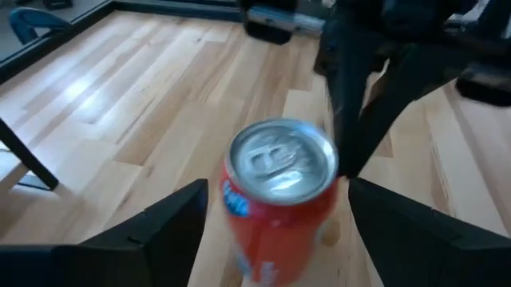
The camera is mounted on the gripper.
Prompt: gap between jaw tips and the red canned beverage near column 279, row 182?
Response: About 0.010 m

